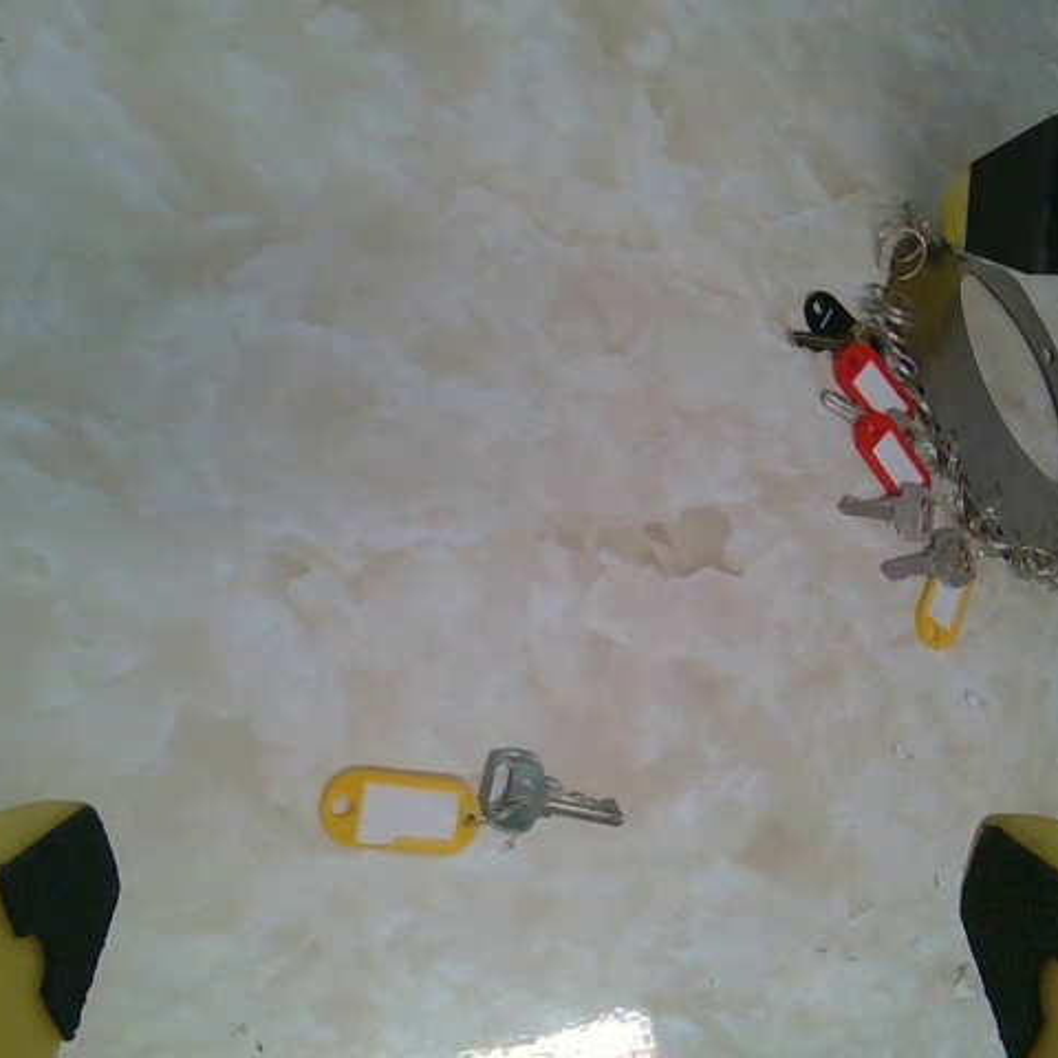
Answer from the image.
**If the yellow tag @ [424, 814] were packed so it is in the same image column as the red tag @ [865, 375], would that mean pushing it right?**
yes

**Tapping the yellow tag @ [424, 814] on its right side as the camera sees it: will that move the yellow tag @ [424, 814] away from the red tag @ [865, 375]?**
yes

